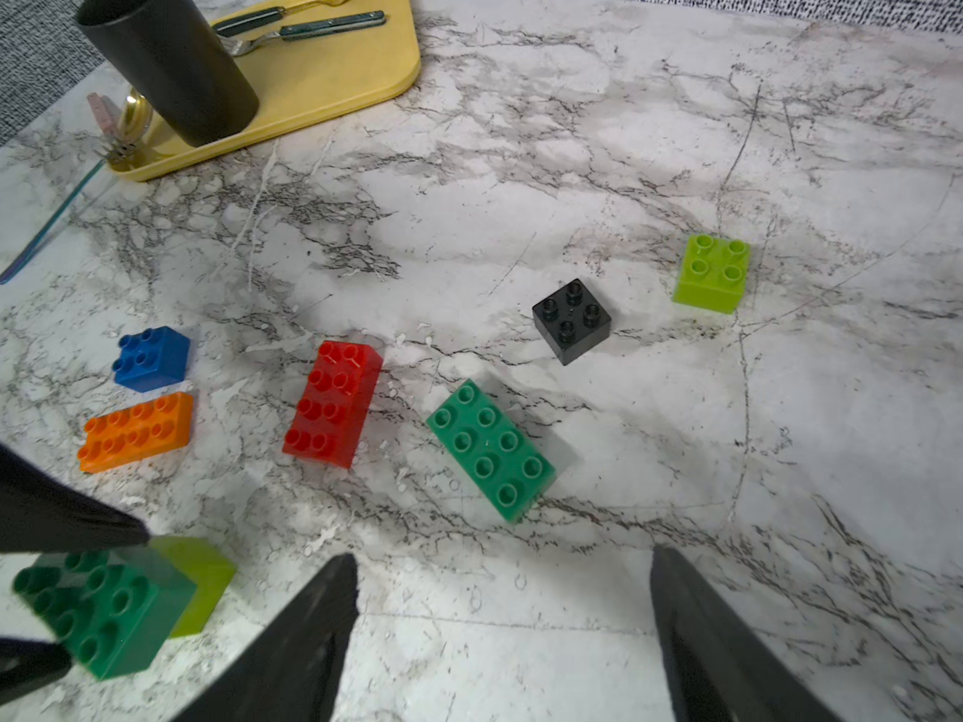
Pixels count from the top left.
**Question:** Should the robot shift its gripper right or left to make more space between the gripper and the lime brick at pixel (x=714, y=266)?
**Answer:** Left

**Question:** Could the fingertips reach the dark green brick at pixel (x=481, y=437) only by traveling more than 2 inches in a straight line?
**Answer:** Yep

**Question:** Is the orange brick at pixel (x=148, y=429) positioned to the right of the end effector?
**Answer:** Nope

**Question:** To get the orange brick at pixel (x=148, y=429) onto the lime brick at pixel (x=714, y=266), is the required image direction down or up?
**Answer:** Up

